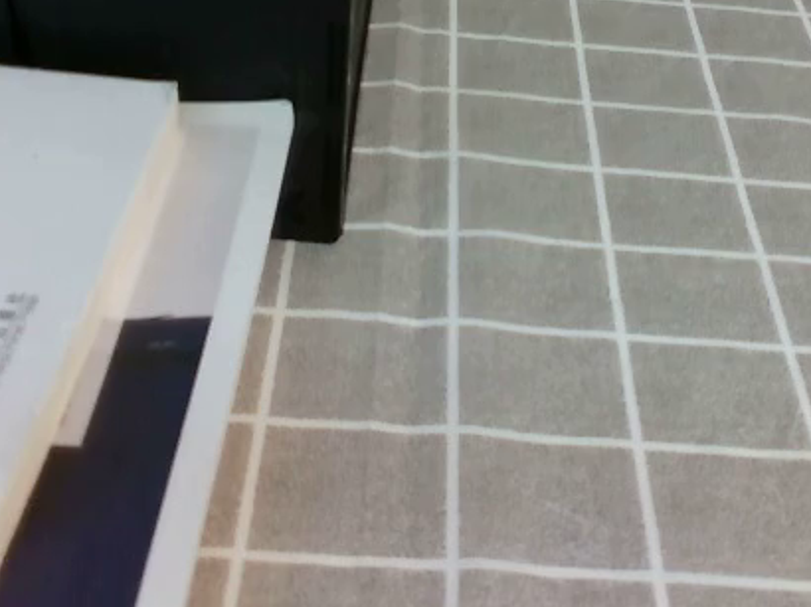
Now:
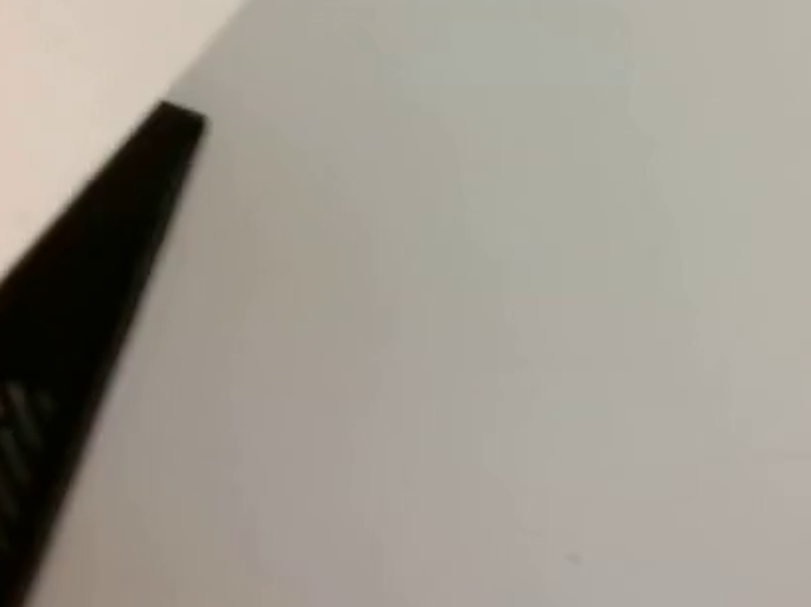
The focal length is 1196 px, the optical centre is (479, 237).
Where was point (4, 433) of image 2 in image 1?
out of view
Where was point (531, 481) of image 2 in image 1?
out of view
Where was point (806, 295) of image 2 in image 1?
out of view
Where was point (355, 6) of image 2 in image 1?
out of view
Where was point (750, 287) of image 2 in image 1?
out of view
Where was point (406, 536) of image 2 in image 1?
out of view
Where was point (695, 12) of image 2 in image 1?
out of view
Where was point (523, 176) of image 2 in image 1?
out of view
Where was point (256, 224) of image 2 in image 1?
out of view
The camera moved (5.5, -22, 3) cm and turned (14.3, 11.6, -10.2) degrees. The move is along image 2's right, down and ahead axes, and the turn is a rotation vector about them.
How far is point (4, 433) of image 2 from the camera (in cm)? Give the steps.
Match in image 1: out of view, so can't triangulate
Estimated depth ≈ 43.2 cm
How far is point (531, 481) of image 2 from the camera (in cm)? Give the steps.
Match in image 1: out of view, so can't triangulate
Estimated depth ≈ 50.5 cm
